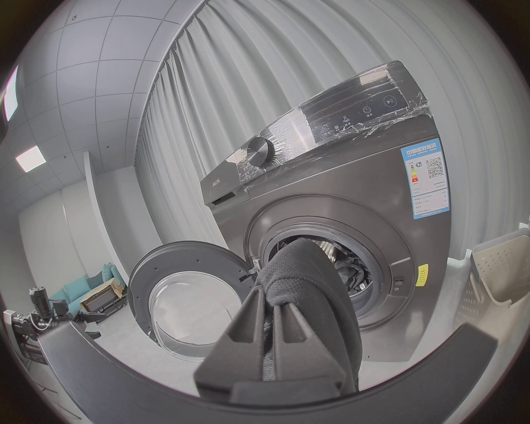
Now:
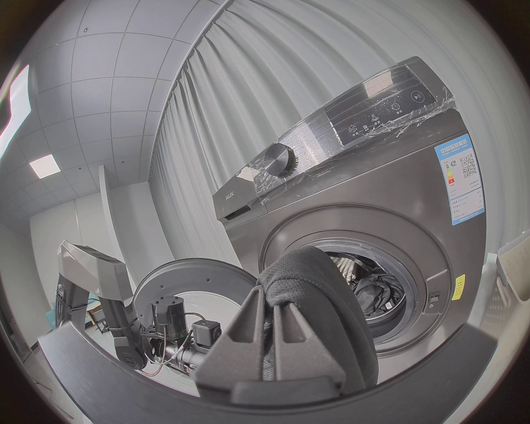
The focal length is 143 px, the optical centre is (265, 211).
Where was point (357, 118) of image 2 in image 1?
[330, 118]
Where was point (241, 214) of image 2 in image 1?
[227, 200]
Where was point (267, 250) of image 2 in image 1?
[250, 233]
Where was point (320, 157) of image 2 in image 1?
[296, 152]
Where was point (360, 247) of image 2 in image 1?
[330, 232]
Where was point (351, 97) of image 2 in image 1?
[327, 97]
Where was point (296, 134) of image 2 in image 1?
[277, 129]
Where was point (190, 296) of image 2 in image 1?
[181, 277]
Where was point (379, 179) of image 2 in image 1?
[347, 174]
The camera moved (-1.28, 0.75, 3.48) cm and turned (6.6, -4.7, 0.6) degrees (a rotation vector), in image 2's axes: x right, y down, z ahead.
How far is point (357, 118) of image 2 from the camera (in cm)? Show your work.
Same point in image 1: (330, 118)
Lens distortion: too large to triangulate
Depth by eye ≈ 15.7 cm
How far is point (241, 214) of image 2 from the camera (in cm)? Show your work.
Same point in image 1: (227, 200)
Lens distortion: small
Without the rotation = (227, 200) rotated by (-6.6, 4.7, -0.6) degrees = (239, 217)
Parallax in y = 217 - 214 = 3 px, too small to triangulate
Depth by eye ≈ 38.4 cm
